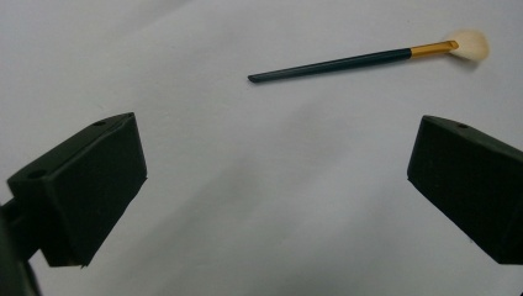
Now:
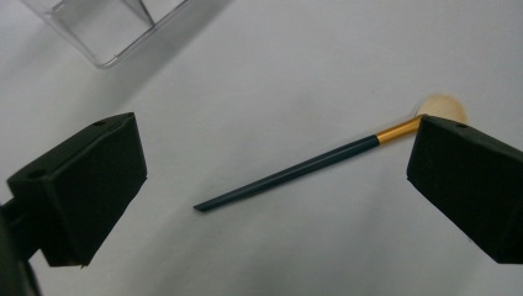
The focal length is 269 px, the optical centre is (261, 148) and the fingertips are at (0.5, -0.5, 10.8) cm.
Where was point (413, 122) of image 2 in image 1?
[442, 44]
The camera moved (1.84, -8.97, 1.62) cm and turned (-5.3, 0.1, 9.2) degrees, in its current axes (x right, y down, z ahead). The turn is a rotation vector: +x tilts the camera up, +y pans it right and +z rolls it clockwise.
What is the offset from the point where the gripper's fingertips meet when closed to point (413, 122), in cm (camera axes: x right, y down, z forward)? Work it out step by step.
Same point in image 1: (442, 44)
Lens distortion: small
Without the rotation = (442, 44) rotated by (5.3, -0.1, -9.2) degrees = (428, -15)
Parallax in y = -15 - 122 = -137 px
Pixels from centre = -15 - 148 = -163 px
Depth = (focal length * move down - pixels from centre * move ahead) / parallax = (269 * (-8.97) - (-163) * 1.62) / (-137) = (-2412.93 - (-264.06)) / (-137) = -2148.87 / (-137) = 15.7 cm
Right of the camera = (x - centre x) * depth / focal length = (413 - 261) * 15.7 / 269 = 8.9 cm
Down from the camera = (y - centre y) * depth / focal length = (122 - 148) * 15.7 / 269 = -1.5 cm
Offset = (right, down, depth) - fingertips = (8.9, -1.5, 15.7) - (0.5, -0.5, 10.8) = (8.4, -1.0, 4.9) cm
Between the fingers? no
